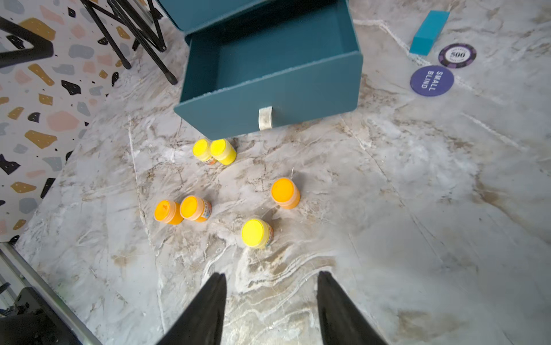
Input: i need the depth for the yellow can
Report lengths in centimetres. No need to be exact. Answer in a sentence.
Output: The camera is 24 cm from the yellow can.
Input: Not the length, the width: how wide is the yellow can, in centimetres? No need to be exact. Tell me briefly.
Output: 4 cm or so.
